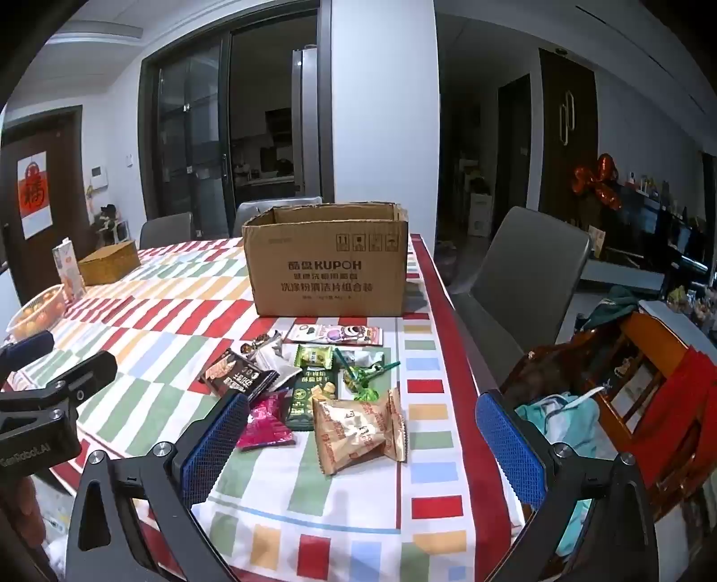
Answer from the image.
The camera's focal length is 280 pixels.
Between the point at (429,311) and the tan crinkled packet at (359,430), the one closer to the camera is the tan crinkled packet at (359,430).
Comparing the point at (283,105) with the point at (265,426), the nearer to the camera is the point at (265,426).
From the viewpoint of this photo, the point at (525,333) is 683 millimetres away.
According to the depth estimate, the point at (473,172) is 3341 millimetres from the camera.
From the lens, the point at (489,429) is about 91 millimetres away.
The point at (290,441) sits 235 millimetres from the camera.
